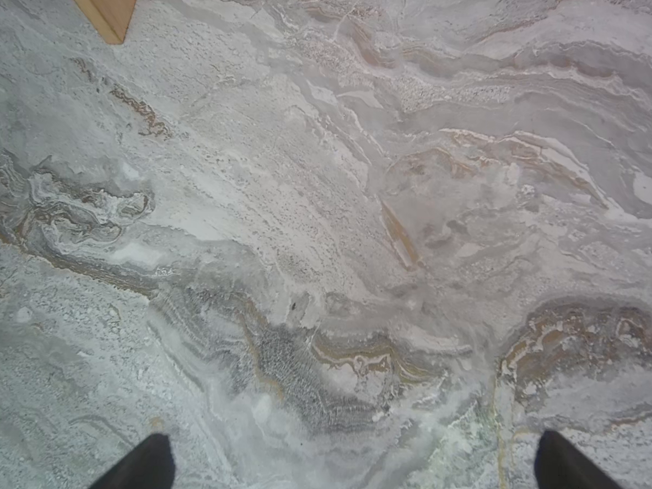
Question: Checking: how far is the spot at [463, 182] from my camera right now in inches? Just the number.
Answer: 10.6

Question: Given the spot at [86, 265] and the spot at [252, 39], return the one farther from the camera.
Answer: spot at [252, 39]

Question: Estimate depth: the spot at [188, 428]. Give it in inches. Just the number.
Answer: 9.3

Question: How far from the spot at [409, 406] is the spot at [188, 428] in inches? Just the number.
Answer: 5.4

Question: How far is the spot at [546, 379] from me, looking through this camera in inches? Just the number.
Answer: 8.9

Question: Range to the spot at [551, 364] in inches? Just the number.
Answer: 9.0

